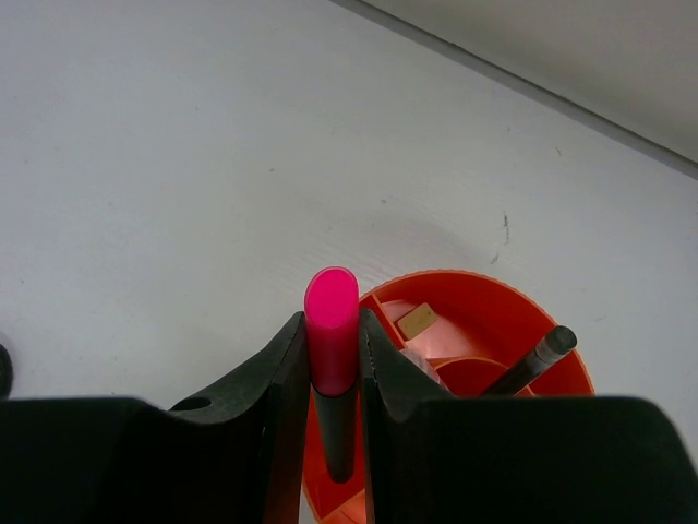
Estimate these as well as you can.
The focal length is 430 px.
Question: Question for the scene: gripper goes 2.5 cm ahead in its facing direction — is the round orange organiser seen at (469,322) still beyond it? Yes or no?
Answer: yes

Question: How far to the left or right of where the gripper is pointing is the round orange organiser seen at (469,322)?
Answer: Roughly 0.077 m right for the round orange organiser seen at (469,322).

